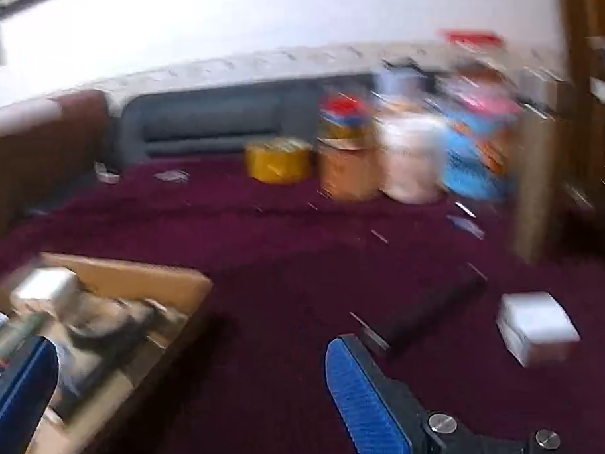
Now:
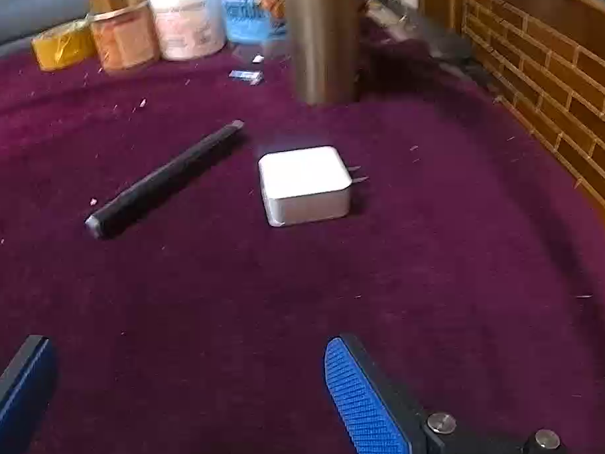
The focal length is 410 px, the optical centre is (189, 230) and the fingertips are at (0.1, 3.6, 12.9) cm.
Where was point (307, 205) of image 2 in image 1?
[541, 351]
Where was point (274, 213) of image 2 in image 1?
[525, 352]
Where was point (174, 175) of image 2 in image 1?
[438, 309]
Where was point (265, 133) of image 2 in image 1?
[498, 281]
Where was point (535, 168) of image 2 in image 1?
out of view
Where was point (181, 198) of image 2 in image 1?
[445, 330]
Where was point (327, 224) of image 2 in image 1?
[555, 366]
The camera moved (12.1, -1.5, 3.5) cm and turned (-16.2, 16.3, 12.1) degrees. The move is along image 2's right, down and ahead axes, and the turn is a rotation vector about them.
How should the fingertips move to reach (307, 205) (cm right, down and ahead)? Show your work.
In image 1: (541, 351)
Lens distortion: too large to triangulate
Depth ≈ 23.2 cm
Right of the camera ≈ 6.9 cm
Down from the camera ≈ -1.4 cm
From the fingertips = (right, down, depth) - fingertips = (6.9, -1.4, 23.2) - (0.1, 3.6, 12.9) = (6.8, -5.0, 10.3) cm
Between the fingers? no
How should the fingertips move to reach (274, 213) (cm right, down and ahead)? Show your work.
In image 1: (525, 352)
Lens distortion: too large to triangulate
Depth ≈ 23.8 cm
Right of the camera = (x - centre x) × depth / focal length = (274 - 189) × 23.8 / 410 = 4.9 cm
Down from the camera = (y - centre y) × depth / focal length = (213 - 230) × 23.8 / 410 = -1.0 cm
From the fingertips = (right, down, depth) - fingertips = (4.9, -1.0, 23.8) - (0.1, 3.6, 12.9) = (4.8, -4.6, 10.9) cm
Between the fingers? no
